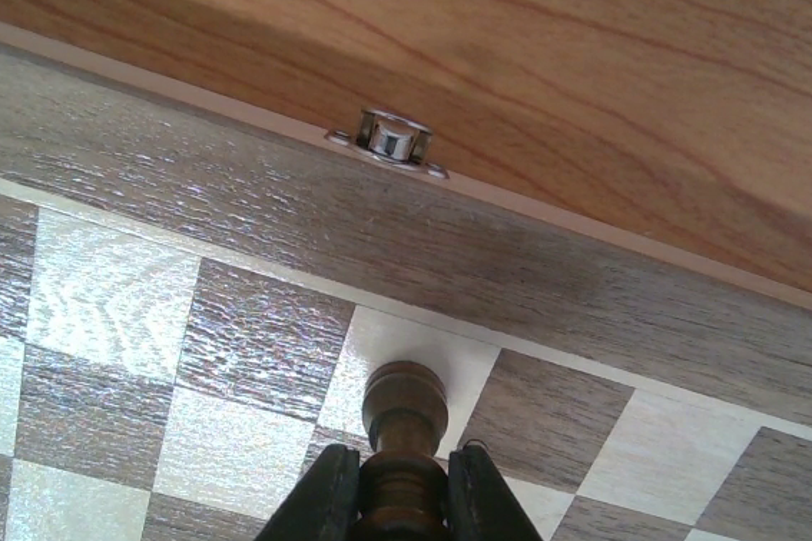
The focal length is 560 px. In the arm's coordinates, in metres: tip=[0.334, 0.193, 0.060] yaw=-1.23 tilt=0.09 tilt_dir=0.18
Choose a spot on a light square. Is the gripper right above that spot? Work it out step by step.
Light square: at (414, 344)
Where the gripper would land: (406, 476)
Error right in the image ≈ 0.001 m
Error up in the image ≈ 0.012 m
Image right, in the arm's axes = (cos(yaw), sin(yaw)) = (cos(-1.23), sin(-1.23)) = (0.334, -0.942)
Image up, in the arm's axes = (-sin(yaw), cos(yaw)) = (0.942, 0.334)
Move = error right × image right + error up × image up = 0.001 × (0.334, -0.942) + 0.012 × (0.942, 0.334) = (0.012, 0.003) m
Target = tip + move = (0.334, 0.193) + (0.012, 0.003) = (0.346, 0.196) m
Distance to move = √(0.012² + 0.003²) = 0.012 m
Lined up (within 0.02 m)? 0.012 < 0.02, so yes
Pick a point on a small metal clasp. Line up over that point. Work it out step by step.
Small metal clasp: at (393, 136)
Where the gripper would land: (406, 476)
Error right in the image ≈ -0.004 m
Error up in the image ≈ 0.052 m
Image right, in the arm's axes = (cos(yaw), sin(yaw)) = (cos(-1.23), sin(-1.23)) = (0.334, -0.942)
Image up, in the arm's axes = (-sin(yaw), cos(yaw)) = (0.942, 0.334)
Move = error right × image right + error up × image up = -0.004 × (0.334, -0.942) + 0.052 × (0.942, 0.334) = (0.048, 0.021) m
Target = tip + move = (0.334, 0.193) + (0.048, 0.021) = (0.382, 0.214) m
Distance to move = √(0.048² + 0.021²) = 0.052 m
Lined up before moving (within 0.02 m)? 0.052 ≥ 0.02, so no
